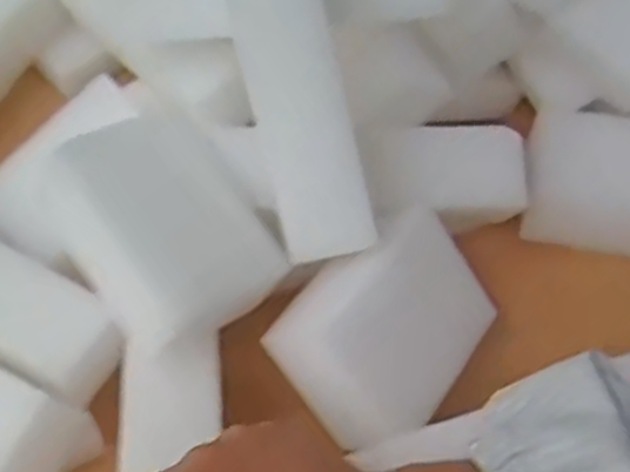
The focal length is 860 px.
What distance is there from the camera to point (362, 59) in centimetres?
50.0

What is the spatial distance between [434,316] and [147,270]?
0.156 metres

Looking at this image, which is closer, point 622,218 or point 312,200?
point 312,200

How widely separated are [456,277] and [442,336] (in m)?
0.037

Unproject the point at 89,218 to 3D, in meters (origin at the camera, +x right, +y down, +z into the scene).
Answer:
(-0.115, -0.009, 0.434)

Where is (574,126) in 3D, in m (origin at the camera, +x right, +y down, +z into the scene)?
(0.175, -0.075, 0.600)

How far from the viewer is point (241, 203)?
1.471ft

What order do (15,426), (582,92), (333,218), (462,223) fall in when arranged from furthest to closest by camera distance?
(582,92) > (462,223) > (333,218) > (15,426)

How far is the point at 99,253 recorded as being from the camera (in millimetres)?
435

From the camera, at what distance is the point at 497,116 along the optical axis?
0.635 m

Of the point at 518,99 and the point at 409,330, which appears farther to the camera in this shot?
the point at 518,99

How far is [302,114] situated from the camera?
0.441m

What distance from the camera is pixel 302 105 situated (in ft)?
1.442

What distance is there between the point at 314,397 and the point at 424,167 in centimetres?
15.0

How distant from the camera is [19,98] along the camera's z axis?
2.078 ft

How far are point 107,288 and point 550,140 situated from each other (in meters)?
0.335

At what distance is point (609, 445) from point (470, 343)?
196 mm

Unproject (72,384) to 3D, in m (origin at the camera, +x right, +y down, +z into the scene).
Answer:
(-0.128, 0.078, 0.446)

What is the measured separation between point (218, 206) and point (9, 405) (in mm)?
144

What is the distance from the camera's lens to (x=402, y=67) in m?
0.506

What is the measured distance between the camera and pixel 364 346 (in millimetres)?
445

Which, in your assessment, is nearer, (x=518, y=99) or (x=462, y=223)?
(x=462, y=223)

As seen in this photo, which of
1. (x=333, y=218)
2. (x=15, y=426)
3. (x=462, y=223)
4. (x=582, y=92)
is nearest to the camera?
(x=15, y=426)
